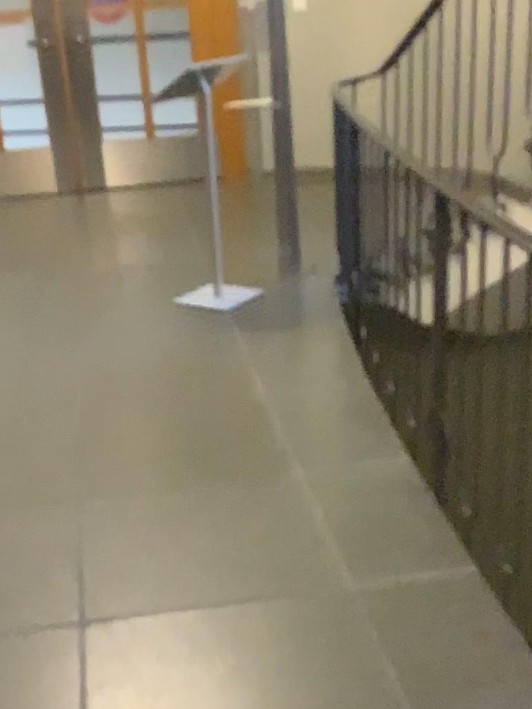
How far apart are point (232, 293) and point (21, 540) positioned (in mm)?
2225

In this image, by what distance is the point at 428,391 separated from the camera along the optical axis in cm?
326

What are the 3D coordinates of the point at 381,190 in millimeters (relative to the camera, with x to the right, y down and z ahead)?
(357, -504, 3404)

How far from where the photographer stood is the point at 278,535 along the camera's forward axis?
2.96 metres

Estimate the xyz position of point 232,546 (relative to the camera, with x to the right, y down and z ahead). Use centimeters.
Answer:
(-9, 52, 292)

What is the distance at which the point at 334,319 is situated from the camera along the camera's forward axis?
468cm

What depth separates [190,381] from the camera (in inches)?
161

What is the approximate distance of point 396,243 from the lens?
133 inches

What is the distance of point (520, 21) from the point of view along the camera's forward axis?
3.91 m

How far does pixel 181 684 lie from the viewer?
2.36 meters

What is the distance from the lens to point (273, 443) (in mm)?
3529

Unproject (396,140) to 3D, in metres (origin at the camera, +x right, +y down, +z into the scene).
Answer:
(0.54, -0.88, 4.56)

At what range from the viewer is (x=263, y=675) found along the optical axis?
239 cm
